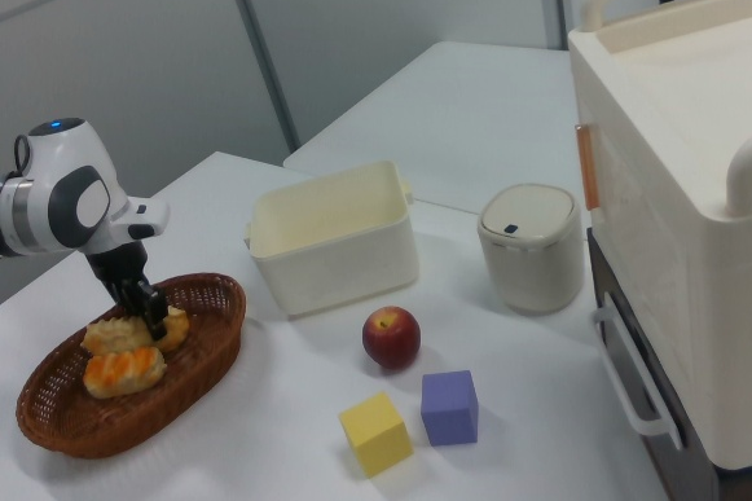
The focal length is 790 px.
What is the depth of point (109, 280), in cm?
109.5
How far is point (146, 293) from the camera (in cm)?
110.8
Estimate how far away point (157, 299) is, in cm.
111.1
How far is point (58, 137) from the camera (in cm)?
97.6
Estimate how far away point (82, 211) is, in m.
0.952
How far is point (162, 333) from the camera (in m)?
1.170
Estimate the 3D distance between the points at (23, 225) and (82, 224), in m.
0.063
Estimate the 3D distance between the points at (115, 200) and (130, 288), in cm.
14.3
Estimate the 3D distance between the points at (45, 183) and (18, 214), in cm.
4.7
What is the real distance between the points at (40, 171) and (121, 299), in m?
0.277
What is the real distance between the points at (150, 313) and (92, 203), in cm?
21.9
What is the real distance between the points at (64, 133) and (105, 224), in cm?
13.6
